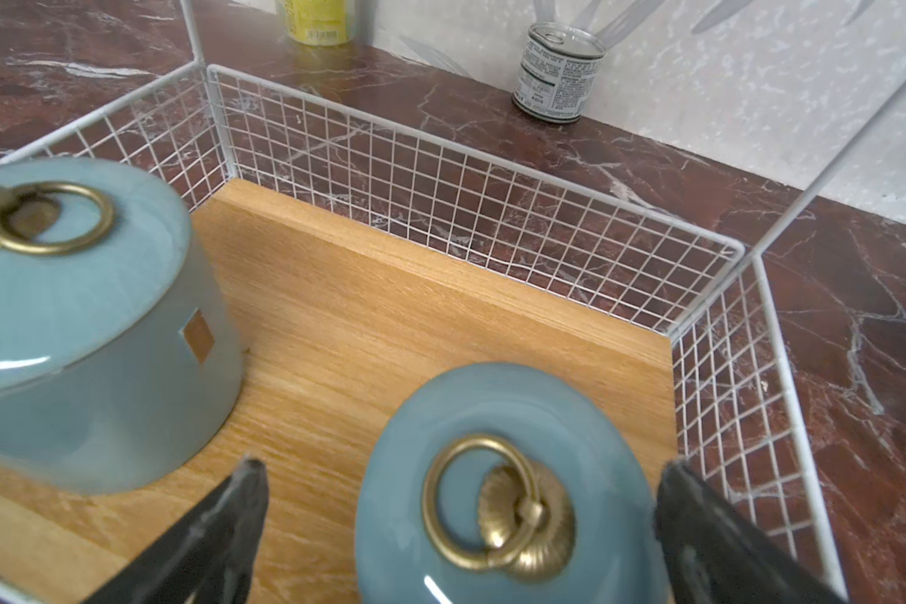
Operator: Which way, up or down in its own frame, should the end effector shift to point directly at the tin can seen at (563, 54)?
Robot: Up
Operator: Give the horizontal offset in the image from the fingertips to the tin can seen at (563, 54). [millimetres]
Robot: Right: 89 millimetres
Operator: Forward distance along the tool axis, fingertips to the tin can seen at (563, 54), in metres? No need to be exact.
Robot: 0.33 metres
